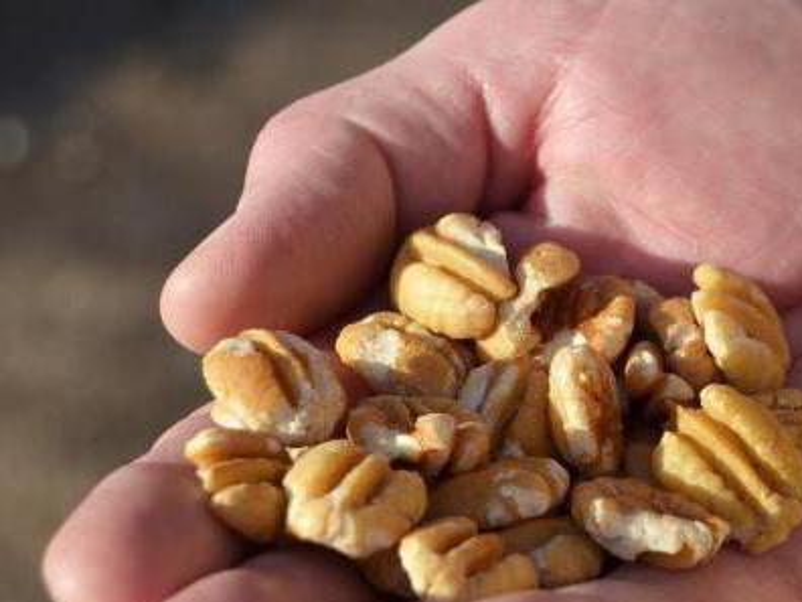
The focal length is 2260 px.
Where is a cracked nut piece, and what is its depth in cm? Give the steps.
Position in the image: (736, 467)
Endpoints: (679, 408), (794, 525)
Size in pixels = sqrt((794 - 679)^2 + (525 - 408)^2) = 164 px
Physical size ≈ 2.5 cm
Distance = focal length * physical size / size in pixels = 2260 * 2.5 / 164 = 34.5 cm
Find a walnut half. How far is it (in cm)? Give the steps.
Position in the image: (460, 564)
Endpoints: (399, 554), (537, 576)
Size in pixels = sqrt((537 - 399)^2 + (576 - 554)^2) = 140 px
Physical size ≈ 2.0 cm
Distance = focal length * physical size / size in pixels = 2260 * 2.0 / 140 = 32.3 cm
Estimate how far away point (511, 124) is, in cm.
42.9
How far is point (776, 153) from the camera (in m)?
0.43
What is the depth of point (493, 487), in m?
0.34
